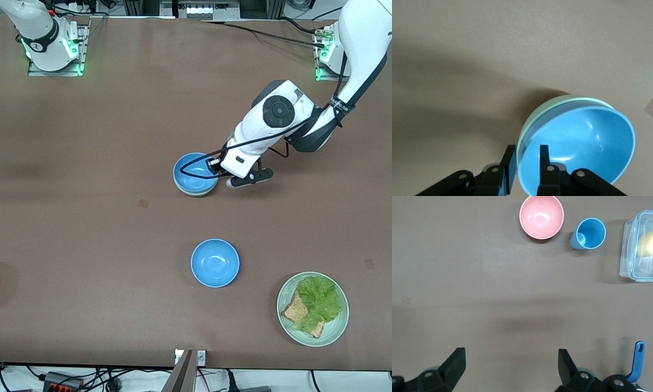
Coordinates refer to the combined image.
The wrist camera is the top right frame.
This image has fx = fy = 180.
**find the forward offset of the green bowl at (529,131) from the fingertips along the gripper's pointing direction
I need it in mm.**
13mm.

